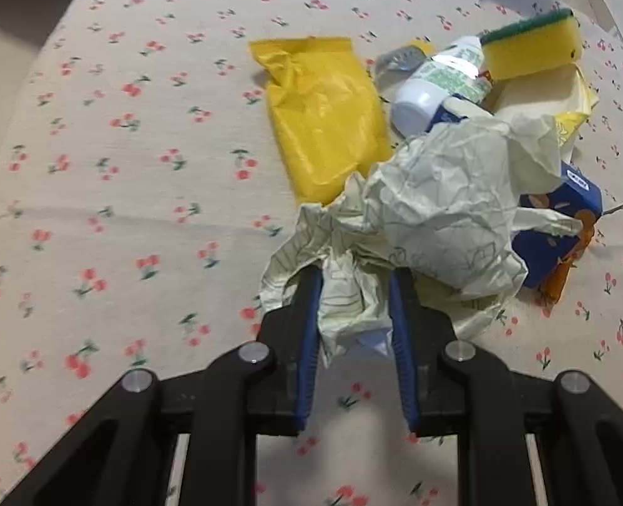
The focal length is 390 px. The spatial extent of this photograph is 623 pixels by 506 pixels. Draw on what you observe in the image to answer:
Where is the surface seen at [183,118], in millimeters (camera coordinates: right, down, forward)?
(-73, -72, 197)

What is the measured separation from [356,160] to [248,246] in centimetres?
6.7

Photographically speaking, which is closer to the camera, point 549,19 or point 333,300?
point 333,300

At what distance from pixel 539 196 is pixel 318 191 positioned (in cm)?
10.2

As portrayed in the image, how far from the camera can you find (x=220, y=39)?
22.2 cm

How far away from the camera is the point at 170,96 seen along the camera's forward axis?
7.94 inches

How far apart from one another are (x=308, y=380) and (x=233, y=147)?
0.15 metres

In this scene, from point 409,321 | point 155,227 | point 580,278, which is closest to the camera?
point 409,321

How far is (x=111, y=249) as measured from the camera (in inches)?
6.59

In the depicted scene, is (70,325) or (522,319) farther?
(522,319)

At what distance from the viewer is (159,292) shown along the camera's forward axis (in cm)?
16.4

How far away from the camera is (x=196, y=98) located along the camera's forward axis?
203 millimetres

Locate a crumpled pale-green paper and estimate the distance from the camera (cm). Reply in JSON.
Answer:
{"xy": [446, 216], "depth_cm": 9.2}

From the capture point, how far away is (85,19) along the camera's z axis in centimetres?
22.7

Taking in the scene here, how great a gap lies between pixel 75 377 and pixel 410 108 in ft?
0.71

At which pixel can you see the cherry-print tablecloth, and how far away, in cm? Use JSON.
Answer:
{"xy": [120, 177], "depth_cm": 18.0}

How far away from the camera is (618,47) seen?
319 millimetres

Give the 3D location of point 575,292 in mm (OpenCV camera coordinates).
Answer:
(155, 30, 190)

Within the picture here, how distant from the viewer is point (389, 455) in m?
0.15
